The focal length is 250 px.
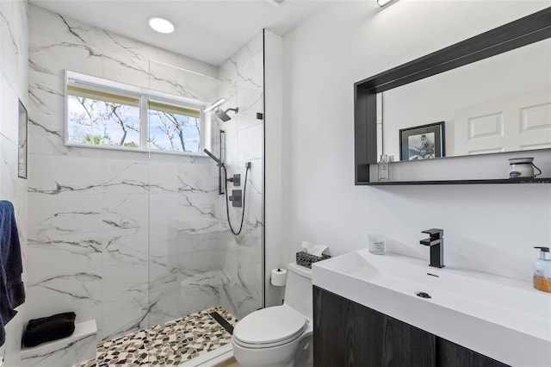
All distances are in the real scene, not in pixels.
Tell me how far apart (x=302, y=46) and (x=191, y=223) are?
1778 millimetres

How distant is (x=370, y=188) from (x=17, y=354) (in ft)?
7.78

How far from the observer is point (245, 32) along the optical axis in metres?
2.19

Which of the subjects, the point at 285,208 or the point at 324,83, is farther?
the point at 285,208

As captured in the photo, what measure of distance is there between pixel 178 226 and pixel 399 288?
1.77m

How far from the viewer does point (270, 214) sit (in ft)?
7.14

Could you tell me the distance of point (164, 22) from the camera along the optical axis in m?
2.05

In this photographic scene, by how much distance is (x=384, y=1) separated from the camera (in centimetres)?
148

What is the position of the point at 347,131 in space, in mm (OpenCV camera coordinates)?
(491, -356, 1702)

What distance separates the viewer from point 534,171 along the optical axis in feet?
3.23

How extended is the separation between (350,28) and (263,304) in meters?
2.24

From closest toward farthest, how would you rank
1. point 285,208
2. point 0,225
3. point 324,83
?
point 0,225 < point 324,83 < point 285,208

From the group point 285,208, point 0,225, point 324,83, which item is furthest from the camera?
point 285,208

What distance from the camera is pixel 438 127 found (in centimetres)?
128

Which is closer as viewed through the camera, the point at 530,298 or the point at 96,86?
the point at 530,298

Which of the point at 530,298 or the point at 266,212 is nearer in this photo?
the point at 530,298

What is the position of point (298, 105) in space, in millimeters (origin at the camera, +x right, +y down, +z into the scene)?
(191, -651, 2084)

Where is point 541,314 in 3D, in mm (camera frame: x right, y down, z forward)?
(951, 466, 890)

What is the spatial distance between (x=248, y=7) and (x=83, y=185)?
1.93m

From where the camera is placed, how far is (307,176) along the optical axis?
199 cm

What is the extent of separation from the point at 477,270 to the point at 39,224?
2807 mm

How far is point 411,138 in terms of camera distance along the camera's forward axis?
138cm

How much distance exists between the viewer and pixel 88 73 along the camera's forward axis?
2.07 metres
